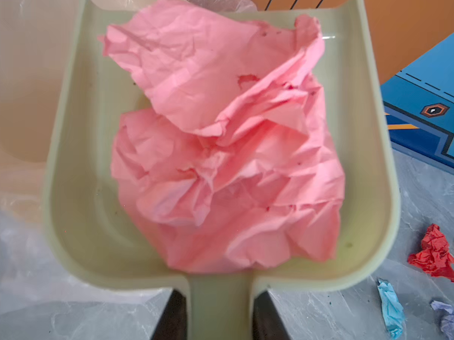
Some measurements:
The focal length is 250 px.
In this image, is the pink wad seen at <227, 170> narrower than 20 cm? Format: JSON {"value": true}
